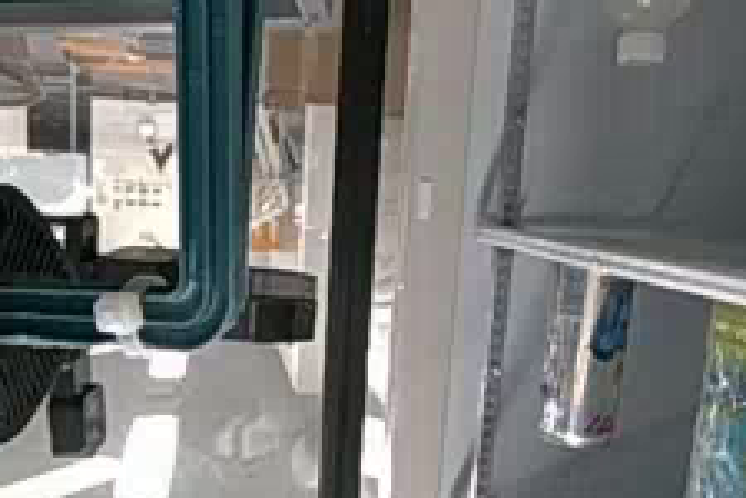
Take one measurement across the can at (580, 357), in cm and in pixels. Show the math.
Real span ≈ 4.9 cm
Edges: (548, 354), (620, 362)
Span in pixels = √((620 − 548)² + (362 − 354)²) = 72 px
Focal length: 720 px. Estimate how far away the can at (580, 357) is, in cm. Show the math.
Distance = focal length × real span ÷ span in pixels = 720 × 4.9 ÷ 72 = 49.0 cm
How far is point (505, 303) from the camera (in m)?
0.66
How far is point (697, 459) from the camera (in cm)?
35.3
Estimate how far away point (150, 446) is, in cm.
75.4
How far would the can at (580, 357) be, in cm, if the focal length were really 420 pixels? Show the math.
Distance = focal length × real span ÷ span in pixels = 420 × 4.9 ÷ 72 = 28.6 cm
